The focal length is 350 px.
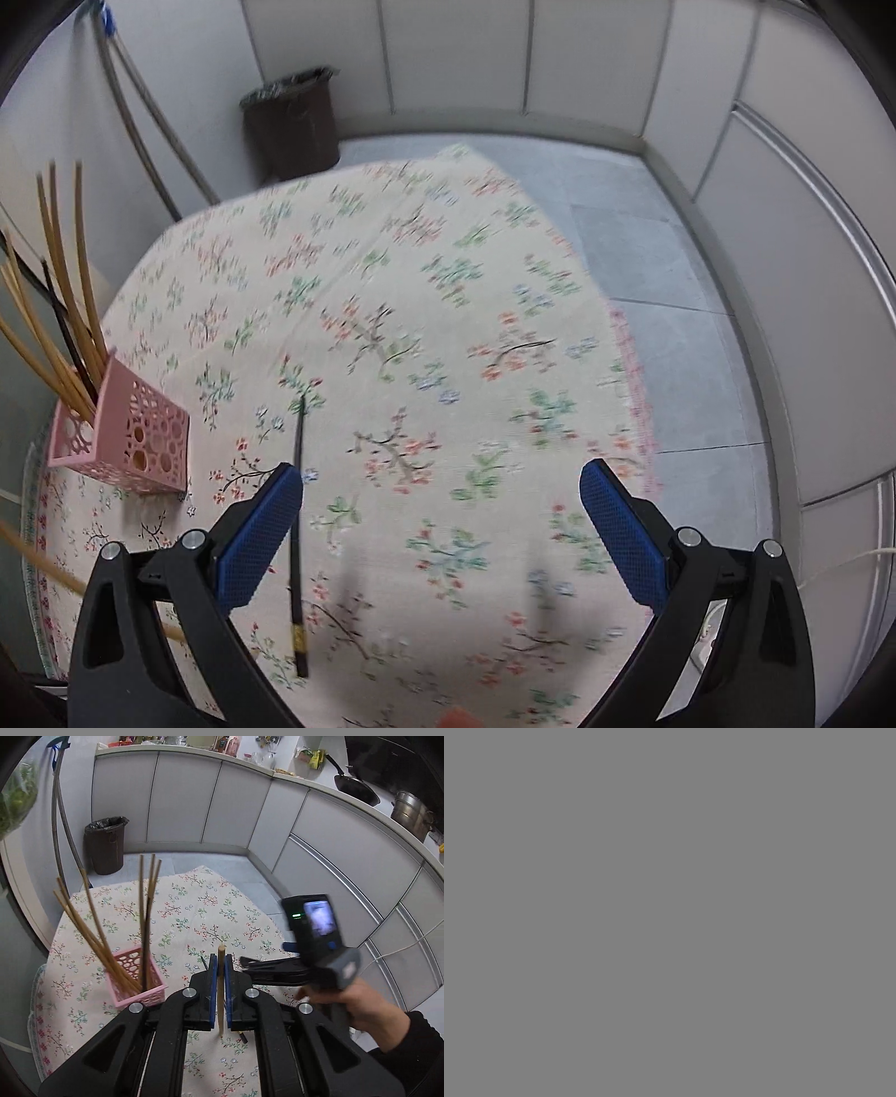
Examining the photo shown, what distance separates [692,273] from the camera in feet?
2.06

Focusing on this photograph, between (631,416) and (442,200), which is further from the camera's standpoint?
(442,200)

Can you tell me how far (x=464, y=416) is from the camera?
8.70 inches

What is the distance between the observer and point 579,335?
0.24 meters

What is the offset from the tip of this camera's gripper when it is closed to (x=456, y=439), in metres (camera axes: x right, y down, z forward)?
(0.009, 0.007, 0.086)

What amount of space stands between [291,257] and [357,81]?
34.92 inches

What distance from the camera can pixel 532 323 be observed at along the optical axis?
24.6 cm

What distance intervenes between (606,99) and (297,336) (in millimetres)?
1111

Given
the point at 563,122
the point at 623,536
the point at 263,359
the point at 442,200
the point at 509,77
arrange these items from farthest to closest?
the point at 563,122
the point at 509,77
the point at 442,200
the point at 263,359
the point at 623,536

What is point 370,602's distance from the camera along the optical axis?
169mm

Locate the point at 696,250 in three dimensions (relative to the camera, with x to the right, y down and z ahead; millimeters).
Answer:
(651, -305, 664)

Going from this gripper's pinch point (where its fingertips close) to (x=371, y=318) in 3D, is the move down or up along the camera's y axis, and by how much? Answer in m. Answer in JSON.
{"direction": "up", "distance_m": 0.075}

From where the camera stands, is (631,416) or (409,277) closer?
(631,416)

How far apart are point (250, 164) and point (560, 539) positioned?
1131 mm

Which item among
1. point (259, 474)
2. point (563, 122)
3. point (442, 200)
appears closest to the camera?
point (259, 474)

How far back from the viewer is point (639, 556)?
0.07 m

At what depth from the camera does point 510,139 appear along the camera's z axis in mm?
891

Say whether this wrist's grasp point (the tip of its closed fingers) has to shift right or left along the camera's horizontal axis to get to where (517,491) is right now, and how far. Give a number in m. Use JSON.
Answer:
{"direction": "right", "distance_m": 0.045}

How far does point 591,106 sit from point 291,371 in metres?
1.11

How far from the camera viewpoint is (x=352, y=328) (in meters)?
0.25

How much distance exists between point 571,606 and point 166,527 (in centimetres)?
29.6

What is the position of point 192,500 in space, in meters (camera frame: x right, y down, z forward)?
(-0.189, 0.099, 0.198)

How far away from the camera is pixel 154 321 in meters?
0.28

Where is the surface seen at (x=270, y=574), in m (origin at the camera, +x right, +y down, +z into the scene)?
(-0.111, 0.133, 0.175)

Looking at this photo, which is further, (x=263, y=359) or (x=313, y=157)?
(x=313, y=157)

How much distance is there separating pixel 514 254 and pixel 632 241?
586mm

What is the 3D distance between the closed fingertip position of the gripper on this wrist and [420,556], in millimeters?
92
